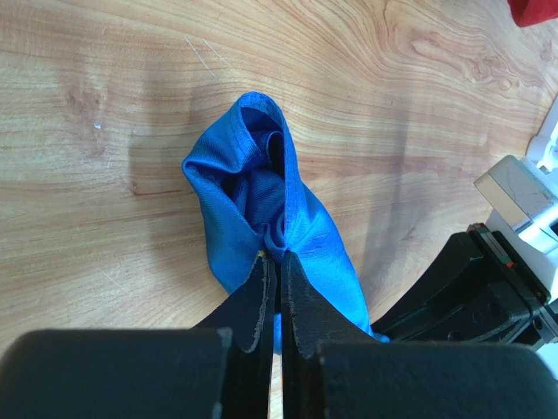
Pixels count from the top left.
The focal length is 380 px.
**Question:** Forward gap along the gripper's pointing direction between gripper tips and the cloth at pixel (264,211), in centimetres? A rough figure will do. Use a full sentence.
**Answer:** For the fingertips to be even with the cloth at pixel (264,211), the arm must advance 1 centimetre.

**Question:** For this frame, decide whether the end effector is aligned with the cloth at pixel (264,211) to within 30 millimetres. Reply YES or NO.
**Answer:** YES

